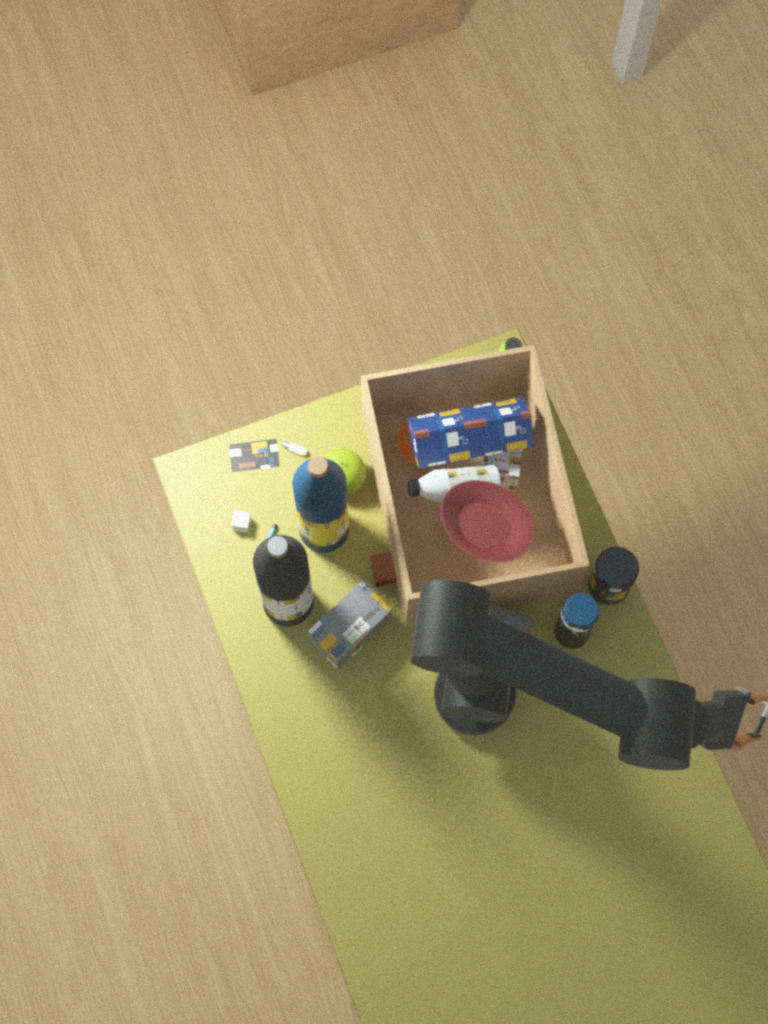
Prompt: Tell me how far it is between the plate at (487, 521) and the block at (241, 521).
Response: 1.4 ft

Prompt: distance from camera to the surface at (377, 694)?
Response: 8.8 ft

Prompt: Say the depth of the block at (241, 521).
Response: 9.0 ft

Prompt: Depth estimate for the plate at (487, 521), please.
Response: 8.7 ft

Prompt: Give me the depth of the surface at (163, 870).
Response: 11.2 ft

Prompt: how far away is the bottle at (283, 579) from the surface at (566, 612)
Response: 1.5 ft

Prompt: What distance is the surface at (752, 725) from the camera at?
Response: 11.5 ft

